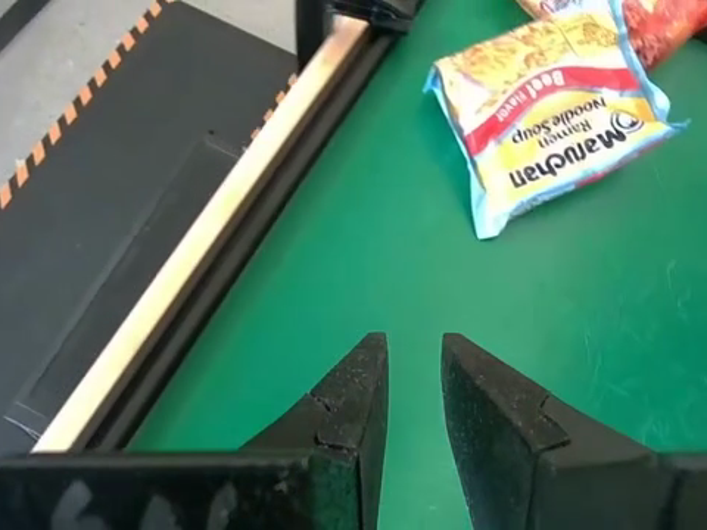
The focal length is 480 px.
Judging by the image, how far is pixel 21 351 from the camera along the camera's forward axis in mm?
1054

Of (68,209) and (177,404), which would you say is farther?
(68,209)

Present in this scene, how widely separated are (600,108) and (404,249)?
0.153 meters

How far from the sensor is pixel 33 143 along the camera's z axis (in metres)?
1.214

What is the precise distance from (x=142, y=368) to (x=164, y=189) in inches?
39.10

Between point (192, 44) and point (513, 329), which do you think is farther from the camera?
point (192, 44)

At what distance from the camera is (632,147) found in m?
0.284

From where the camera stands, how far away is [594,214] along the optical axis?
0.312 metres

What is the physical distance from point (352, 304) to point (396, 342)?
0.115 ft

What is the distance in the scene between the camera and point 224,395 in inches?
10.72

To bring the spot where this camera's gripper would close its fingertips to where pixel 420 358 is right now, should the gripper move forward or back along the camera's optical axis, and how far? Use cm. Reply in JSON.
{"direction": "forward", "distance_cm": 17.3}

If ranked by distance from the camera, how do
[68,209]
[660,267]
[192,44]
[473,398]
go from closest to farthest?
[473,398] → [660,267] → [68,209] → [192,44]

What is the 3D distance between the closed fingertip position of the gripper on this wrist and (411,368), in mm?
177

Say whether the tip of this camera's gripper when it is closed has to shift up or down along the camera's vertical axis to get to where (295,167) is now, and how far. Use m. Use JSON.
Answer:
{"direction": "up", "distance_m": 0.081}

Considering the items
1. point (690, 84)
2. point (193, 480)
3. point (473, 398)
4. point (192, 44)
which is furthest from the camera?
point (192, 44)

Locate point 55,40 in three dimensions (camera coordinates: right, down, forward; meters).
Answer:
(-0.796, -0.600, 1.302)

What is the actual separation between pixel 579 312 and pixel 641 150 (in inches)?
4.22

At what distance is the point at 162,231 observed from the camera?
659 millimetres

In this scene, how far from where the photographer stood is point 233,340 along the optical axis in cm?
28.1

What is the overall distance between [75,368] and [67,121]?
85.8 centimetres

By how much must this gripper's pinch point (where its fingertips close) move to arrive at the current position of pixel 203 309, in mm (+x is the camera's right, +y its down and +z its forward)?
(-99, 5, 166)

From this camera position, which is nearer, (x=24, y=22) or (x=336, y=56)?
(x=336, y=56)

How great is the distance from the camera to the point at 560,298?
0.296 metres

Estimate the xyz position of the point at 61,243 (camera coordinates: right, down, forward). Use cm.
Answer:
(-67.4, -4.9, 112.3)

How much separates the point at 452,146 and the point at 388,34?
3.56 inches

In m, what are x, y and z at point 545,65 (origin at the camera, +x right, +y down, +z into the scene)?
(0.120, -0.124, 0.292)

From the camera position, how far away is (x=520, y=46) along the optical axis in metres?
0.293
